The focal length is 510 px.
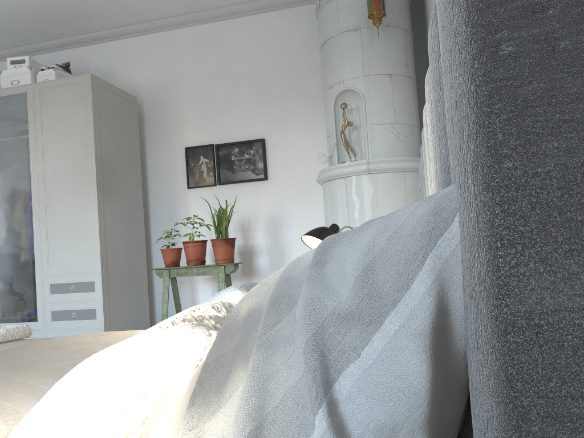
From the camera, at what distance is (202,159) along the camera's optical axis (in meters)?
4.13

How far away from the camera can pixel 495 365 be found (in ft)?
0.90

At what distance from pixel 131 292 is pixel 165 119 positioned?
57.6 inches

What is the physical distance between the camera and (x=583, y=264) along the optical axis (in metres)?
0.26

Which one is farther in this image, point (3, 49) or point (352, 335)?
point (3, 49)

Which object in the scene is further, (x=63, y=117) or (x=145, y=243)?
(x=145, y=243)

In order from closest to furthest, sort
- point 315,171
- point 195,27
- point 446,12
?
point 446,12, point 315,171, point 195,27

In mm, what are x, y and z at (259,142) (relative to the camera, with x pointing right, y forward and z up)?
(-260, 4017, 679)

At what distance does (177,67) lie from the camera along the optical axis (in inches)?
166

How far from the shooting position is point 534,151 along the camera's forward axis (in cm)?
27

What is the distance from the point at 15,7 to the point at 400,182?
318cm

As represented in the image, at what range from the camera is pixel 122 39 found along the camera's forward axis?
435cm

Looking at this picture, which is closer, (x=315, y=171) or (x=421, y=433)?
(x=421, y=433)

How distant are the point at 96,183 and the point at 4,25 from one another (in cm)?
175

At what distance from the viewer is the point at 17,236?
5.66 metres

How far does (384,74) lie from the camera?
3118 mm

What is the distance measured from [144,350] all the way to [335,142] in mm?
2699

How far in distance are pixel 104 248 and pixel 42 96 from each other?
121 cm

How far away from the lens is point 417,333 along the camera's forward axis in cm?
37

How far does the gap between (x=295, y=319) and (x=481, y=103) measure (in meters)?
0.24

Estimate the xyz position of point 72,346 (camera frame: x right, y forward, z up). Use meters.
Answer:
(-0.59, 1.36, -0.32)

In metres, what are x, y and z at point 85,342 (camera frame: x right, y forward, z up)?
(-0.58, 1.43, -0.32)

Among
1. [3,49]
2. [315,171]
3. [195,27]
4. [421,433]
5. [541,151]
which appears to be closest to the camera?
[541,151]
